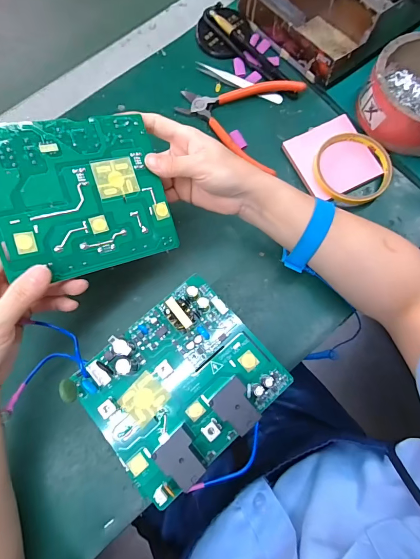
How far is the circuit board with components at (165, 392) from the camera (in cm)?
24.0
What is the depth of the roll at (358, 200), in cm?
37.3
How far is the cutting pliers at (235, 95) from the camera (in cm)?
39.1
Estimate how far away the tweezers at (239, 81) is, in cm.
40.6
